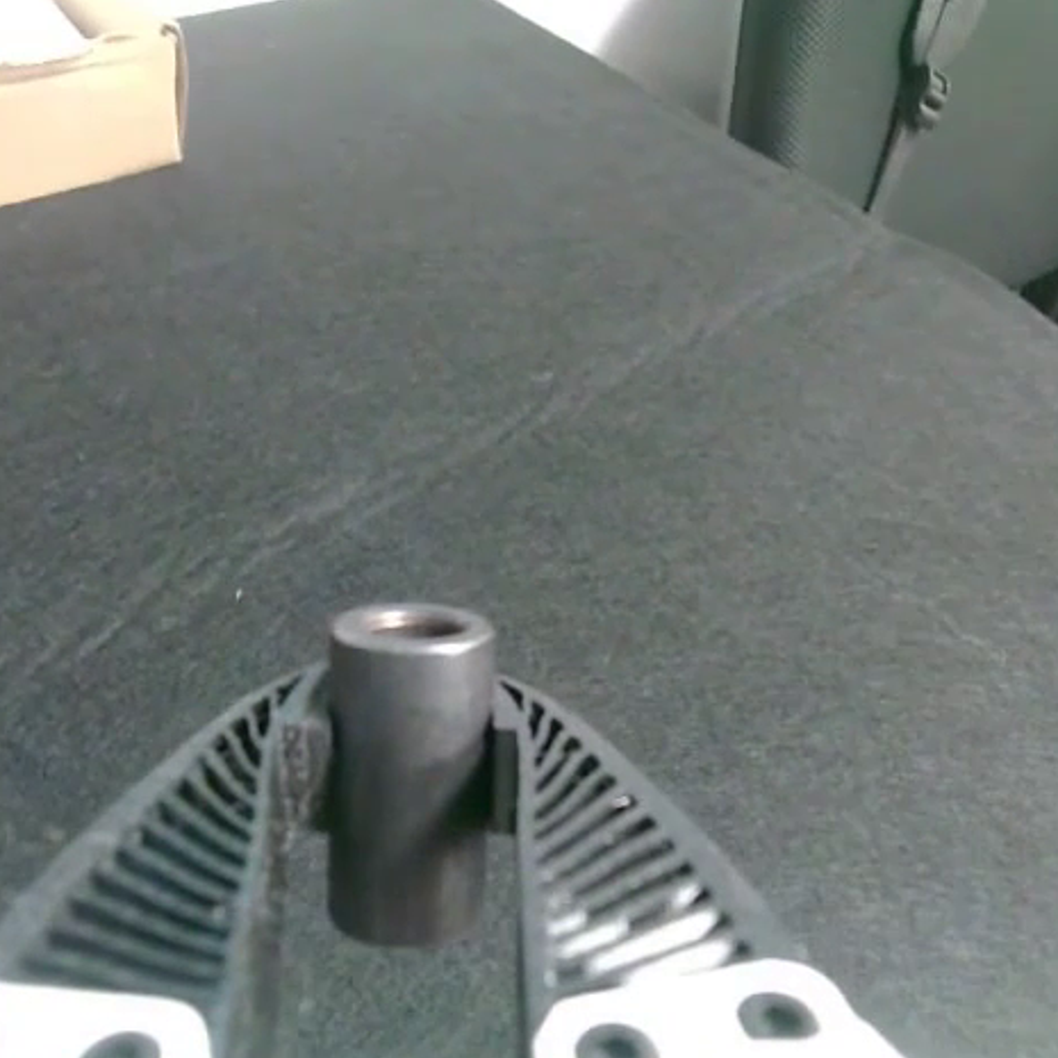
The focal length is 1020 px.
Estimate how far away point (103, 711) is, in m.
0.242
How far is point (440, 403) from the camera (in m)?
0.332
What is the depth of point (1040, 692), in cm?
28.4
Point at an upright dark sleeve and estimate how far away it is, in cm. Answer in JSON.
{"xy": [410, 722], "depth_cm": 11.6}
